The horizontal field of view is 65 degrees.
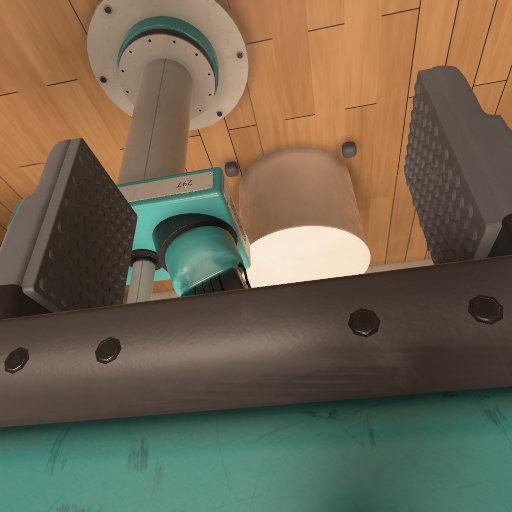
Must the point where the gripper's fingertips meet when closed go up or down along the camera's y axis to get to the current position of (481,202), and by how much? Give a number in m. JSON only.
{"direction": "down", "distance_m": 0.021}

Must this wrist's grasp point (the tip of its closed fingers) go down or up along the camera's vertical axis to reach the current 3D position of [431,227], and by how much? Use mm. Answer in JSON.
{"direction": "down", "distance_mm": 24}

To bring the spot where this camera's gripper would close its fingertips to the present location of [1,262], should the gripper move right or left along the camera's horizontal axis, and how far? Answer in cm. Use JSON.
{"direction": "left", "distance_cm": 6.0}

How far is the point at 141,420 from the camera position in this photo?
0.208 feet

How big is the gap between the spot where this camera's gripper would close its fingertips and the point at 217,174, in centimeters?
71.2

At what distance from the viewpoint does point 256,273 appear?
5.758ft

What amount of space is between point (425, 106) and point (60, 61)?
162.9 centimetres

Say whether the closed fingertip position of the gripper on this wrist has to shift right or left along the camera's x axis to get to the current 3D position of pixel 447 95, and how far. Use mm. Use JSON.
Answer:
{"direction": "right", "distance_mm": 47}

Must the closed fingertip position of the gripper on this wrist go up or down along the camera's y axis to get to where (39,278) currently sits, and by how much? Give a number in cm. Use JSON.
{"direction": "down", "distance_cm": 3.7}

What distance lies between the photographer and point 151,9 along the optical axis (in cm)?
123.6

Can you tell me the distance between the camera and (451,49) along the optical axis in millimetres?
1414

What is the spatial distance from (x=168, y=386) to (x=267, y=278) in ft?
5.682

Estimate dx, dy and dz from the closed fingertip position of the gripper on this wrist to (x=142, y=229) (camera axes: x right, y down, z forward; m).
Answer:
(-0.246, -0.026, 0.751)

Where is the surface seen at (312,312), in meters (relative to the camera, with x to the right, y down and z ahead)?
(0.009, 0.009, 0.066)

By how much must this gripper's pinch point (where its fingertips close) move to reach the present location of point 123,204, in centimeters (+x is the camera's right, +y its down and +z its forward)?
(-4.5, 1.4, 1.2)

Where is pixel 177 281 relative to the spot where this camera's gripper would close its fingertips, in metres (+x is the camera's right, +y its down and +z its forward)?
(-0.157, 0.083, 0.685)

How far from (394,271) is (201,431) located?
3.9 cm

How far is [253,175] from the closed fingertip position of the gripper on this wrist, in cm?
168.2

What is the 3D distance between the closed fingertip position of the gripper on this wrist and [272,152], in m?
1.698

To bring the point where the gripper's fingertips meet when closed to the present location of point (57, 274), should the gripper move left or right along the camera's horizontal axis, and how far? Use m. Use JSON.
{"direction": "left", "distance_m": 0.048}
